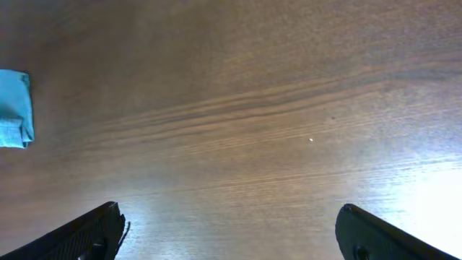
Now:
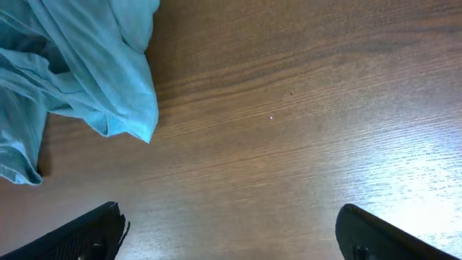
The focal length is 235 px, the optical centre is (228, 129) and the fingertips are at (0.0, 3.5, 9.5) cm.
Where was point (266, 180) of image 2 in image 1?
[302, 202]
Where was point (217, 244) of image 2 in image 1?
[248, 259]
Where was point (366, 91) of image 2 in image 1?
[414, 119]
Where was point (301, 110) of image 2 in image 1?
[343, 134]
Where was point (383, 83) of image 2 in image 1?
[434, 112]
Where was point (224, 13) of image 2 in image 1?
[271, 37]
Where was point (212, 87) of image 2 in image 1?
[255, 106]
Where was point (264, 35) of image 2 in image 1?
[309, 59]
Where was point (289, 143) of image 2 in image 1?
[329, 166]
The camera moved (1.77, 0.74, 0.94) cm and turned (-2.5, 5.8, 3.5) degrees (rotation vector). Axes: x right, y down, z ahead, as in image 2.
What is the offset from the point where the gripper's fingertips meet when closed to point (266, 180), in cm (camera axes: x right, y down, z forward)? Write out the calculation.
In image 1: (302, 202)
Lens distortion: small
Without the rotation = (302, 202) rotated by (2.5, -5.8, -3.5) degrees = (280, 185)
Shift in x = 280 − 266 = 14 px
Pixels from centre = 280 − 228 = 52 px
Depth = (focal length × move right − pixels from centre × move ahead) ÷ shift = (235 × 1.77 − 52 × 0.94) ÷ 14 = (415.95 − 48.88) ÷ 14 = 367.07 ÷ 14 = 26.2 cm
Right of the camera = (x − centre x) × depth ÷ focal length = (266 − 228) × 26.2 ÷ 235 = 4.2 cm
Down from the camera = (y − centre y) × depth ÷ focal length = (180 − 129) × 26.2 ÷ 235 = 5.7 cm
Offset = (right, down, depth) − fingertips = (4.2, 5.7, 26.2) − (0.0, 3.5, 9.5) = (4.2, 2.2, 16.7) cm
Between the fingers? no
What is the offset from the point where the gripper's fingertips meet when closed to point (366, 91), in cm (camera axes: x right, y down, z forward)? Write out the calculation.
In image 1: (414, 119)
Lens distortion: small, but the shift is too small to rely on once the turn is undone
Depth ≈ 22.3 cm
Right of the camera = (x − centre x) × depth ÷ focal length = (366 − 228) × 22.3 ÷ 235 = 13.1 cm
Down from the camera = (y − centre y) × depth ÷ focal length = (91 − 129) × 22.3 ÷ 235 = -3.6 cm
Offset = (right, down, depth) − fingertips = (13.1, -3.6, 22.3) − (0.0, 3.5, 9.5) = (13.1, -7.1, 12.8) cm
Between the fingers? no
